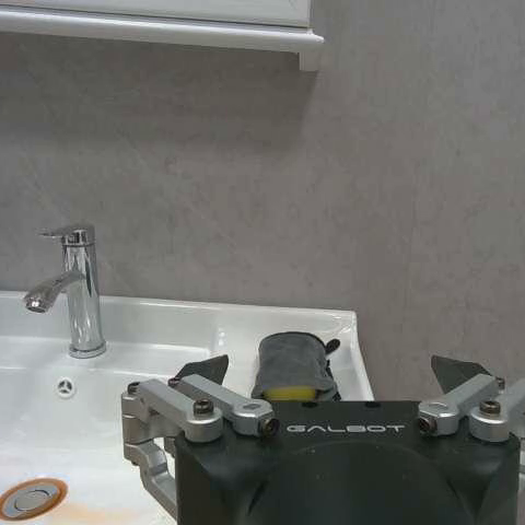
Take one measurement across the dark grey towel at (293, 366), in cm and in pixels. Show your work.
Actual size ≈ 9.3 cm
Edge pixels: (258, 367), (329, 366)
Apparent size = sqrt((329 - 258)^2 + (367 - 366)^2) = 71 px
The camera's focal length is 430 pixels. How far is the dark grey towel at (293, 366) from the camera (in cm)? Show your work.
Distance = focal length * actual size / apparent size = 430 * 9.3 / 71 = 56.3 cm
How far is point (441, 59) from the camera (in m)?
0.64
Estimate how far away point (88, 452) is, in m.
0.58
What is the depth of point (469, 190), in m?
0.68
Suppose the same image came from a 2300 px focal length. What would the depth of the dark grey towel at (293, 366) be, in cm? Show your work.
Distance = focal length * actual size / apparent size = 2300 * 9.3 / 71 = 301.3 cm
